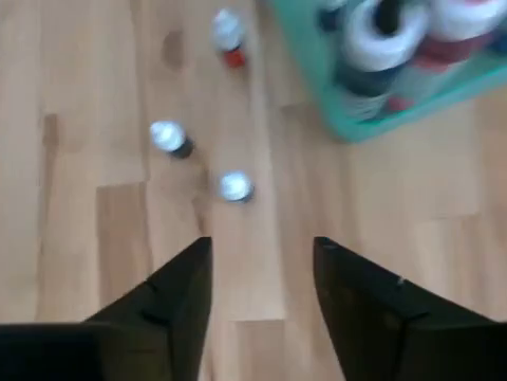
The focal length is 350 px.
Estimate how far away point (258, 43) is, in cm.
25.2
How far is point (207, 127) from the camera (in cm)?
25.1
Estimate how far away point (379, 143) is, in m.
0.23
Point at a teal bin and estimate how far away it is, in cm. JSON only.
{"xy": [489, 70], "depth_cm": 22.0}
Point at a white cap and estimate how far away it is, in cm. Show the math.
Pixel: (374, 52)
Edge pixels: (345, 33), (421, 39)
Span in the image = sqrt((421 - 345)^2 + (39 - 33)^2) = 76 px
Physical span: about 3.1 cm
Depth = focal length * physical span / span in the image = 350 * 3.1 / 76 = 14.3 cm
